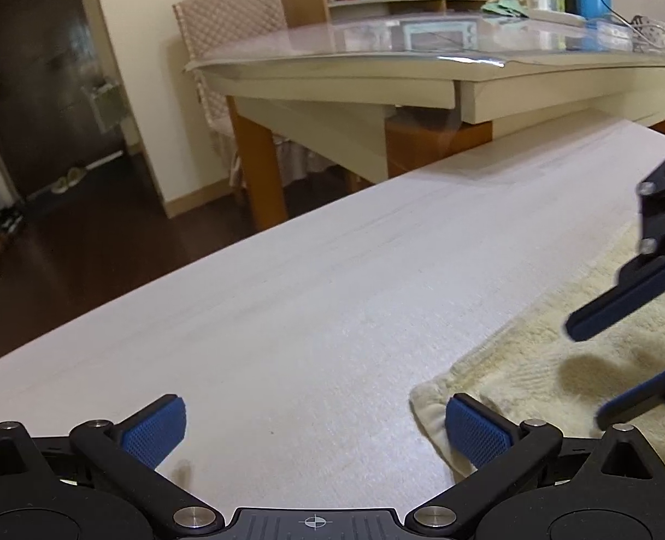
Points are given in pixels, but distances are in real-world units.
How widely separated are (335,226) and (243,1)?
4.919 ft

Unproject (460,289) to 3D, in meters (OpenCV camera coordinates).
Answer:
(0.069, 0.010, 0.212)

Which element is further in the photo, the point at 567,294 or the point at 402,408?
the point at 567,294

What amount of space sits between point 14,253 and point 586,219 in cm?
258.8

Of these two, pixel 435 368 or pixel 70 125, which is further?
pixel 70 125

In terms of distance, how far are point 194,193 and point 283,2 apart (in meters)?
0.949

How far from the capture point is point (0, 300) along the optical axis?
4.846 feet

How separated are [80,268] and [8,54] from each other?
2.028m

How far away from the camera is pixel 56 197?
2.413 m

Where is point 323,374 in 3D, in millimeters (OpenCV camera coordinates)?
(-4, 47, 179)

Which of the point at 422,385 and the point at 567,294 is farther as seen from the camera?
the point at 567,294

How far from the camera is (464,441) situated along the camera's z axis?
122 millimetres

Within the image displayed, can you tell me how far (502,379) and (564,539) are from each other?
4.94 inches

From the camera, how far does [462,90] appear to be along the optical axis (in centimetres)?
32.7

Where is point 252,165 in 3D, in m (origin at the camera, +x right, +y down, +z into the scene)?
(-0.191, -0.256, 0.954)

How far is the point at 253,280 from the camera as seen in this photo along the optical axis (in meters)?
0.244

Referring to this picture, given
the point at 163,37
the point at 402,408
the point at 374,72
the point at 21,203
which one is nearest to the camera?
the point at 402,408

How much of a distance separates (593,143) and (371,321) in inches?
13.54

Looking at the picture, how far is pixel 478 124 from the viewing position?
0.361 metres

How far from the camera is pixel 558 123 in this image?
40.7 cm

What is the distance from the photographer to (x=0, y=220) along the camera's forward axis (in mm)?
2029

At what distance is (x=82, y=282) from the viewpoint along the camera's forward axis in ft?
4.807

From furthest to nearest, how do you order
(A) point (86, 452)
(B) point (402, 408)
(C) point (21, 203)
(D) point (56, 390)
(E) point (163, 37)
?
(C) point (21, 203) → (E) point (163, 37) → (D) point (56, 390) → (B) point (402, 408) → (A) point (86, 452)
